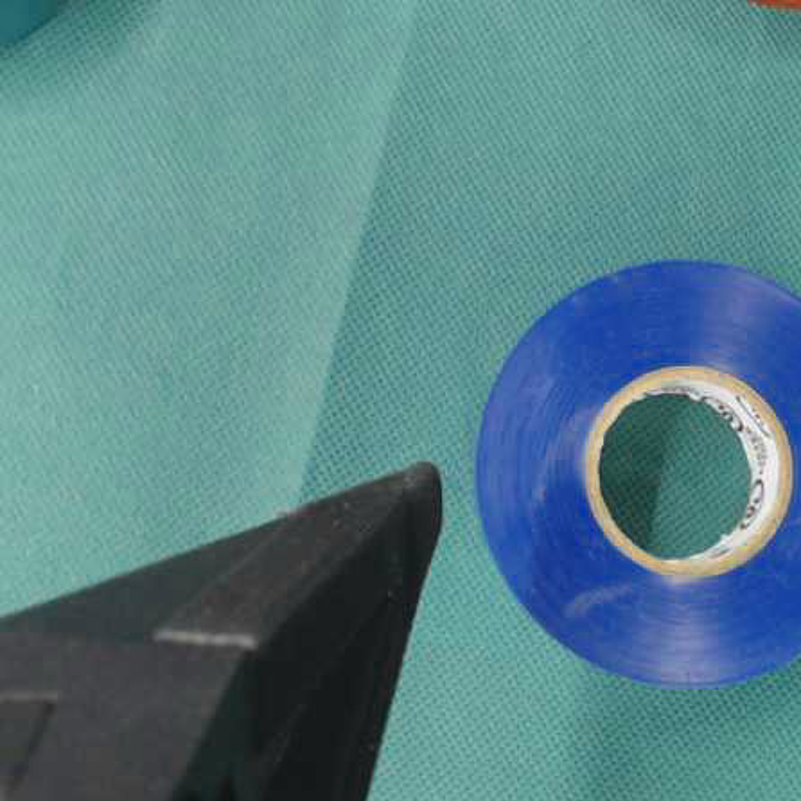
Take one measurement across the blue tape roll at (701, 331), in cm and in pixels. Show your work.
Real size ≈ 7.4 cm
Edges: (621, 673), (735, 269)
Apparent size = √((735 − 621)² + (673 − 269)²) = 420 px
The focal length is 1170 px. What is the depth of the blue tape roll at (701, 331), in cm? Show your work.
Distance from the camera = focal length × real size / apparent size = 1170 × 7.4 / 420 = 20.6 cm
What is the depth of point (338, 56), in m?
0.22
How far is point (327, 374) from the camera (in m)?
0.22
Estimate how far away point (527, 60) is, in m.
0.23
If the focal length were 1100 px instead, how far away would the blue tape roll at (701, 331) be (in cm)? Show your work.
Distance from the camera = focal length × real size / apparent size = 1100 × 7.4 / 420 = 19.4 cm
